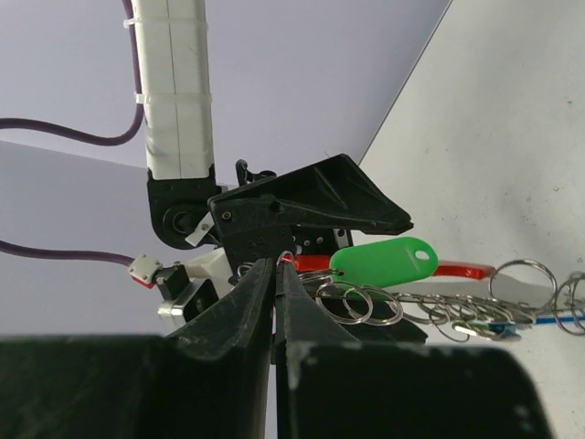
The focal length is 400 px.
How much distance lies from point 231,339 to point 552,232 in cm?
42.3

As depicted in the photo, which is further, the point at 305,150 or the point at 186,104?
the point at 305,150

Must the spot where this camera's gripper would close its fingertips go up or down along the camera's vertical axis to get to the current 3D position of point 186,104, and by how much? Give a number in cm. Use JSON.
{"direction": "up", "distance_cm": 11.1}

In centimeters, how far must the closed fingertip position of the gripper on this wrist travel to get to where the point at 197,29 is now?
23.8

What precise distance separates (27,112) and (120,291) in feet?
1.455

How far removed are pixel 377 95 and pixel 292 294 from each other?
2.715 ft

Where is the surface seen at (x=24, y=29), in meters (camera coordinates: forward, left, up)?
(0.719, 0.494, 0.349)

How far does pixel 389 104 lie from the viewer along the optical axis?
877 millimetres

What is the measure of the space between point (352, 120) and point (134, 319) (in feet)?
2.098

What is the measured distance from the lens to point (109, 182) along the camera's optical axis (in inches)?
38.33

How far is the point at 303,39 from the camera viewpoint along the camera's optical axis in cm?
76.0

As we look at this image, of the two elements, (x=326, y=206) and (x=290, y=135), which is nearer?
(x=326, y=206)

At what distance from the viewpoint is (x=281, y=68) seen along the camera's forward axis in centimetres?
80.2

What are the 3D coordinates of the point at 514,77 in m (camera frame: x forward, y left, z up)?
(0.485, -0.272, 0.174)

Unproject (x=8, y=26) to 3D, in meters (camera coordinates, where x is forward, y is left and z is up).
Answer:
(0.715, 0.520, 0.352)

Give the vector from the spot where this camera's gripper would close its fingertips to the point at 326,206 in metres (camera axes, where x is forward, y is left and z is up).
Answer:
(0.103, -0.028, 0.027)

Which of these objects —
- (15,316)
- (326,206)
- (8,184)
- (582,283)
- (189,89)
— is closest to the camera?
(326,206)

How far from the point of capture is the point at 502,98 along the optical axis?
1.641 feet

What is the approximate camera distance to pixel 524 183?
443 mm

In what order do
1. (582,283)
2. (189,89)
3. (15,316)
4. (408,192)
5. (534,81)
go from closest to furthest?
1. (189,89)
2. (582,283)
3. (534,81)
4. (408,192)
5. (15,316)

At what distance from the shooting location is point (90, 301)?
31.37 inches

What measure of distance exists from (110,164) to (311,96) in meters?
0.539

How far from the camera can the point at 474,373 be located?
0.032m

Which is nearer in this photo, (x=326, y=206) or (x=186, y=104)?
(x=326, y=206)

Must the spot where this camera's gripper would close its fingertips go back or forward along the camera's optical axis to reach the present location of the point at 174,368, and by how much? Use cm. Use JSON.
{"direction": "back", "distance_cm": 10.8}

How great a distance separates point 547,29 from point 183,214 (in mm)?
449

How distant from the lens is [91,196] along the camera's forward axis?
37.12 inches
